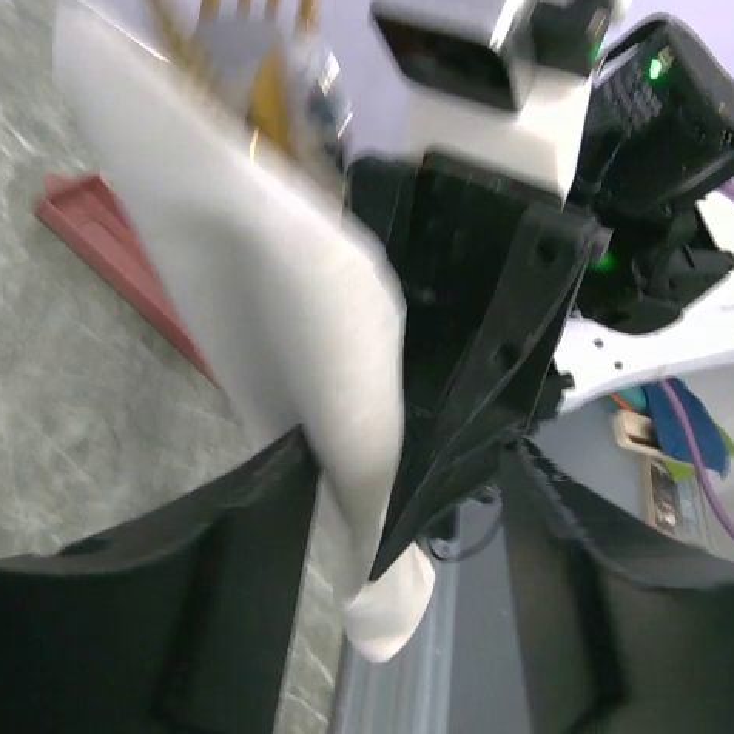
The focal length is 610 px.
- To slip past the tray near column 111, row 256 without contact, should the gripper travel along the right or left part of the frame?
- Right
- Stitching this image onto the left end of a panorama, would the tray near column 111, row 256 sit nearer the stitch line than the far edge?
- No
